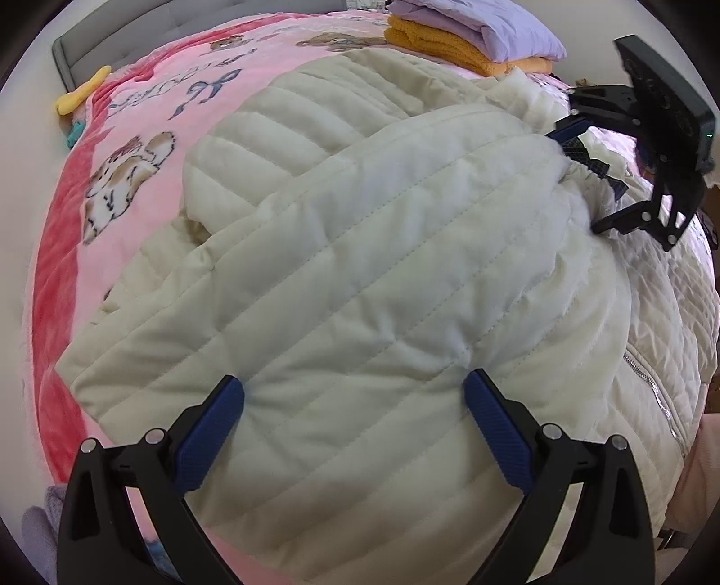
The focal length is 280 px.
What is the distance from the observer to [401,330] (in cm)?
10.2

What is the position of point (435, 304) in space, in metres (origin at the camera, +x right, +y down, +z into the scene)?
(0.031, 0.001, 0.103)

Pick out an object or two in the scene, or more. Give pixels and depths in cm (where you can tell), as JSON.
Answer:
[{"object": "grey headboard", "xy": [112, 27]}, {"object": "yellow toy", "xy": [81, 90]}, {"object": "cream quilted jacket", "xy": [360, 269], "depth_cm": 10.4}, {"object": "pink teddy-print blanket", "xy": [149, 134], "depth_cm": 27.8}]

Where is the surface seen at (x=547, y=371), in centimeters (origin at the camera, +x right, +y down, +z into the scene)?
(8.7, 3.1, 10.1)

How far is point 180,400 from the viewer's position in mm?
94

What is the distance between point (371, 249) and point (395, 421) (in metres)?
0.066

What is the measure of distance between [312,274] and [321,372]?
0.120 ft

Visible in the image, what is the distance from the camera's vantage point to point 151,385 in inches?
3.77

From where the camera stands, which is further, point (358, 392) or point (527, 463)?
point (358, 392)

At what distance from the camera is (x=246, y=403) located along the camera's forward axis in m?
0.097

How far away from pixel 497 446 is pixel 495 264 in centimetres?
7.2

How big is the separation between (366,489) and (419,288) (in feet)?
0.260

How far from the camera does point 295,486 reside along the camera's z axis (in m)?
0.085

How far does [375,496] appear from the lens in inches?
3.34

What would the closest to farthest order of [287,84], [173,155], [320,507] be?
[320,507], [287,84], [173,155]

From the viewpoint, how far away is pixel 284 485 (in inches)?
3.35

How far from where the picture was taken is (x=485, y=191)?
0.361ft

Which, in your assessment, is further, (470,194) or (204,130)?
(204,130)
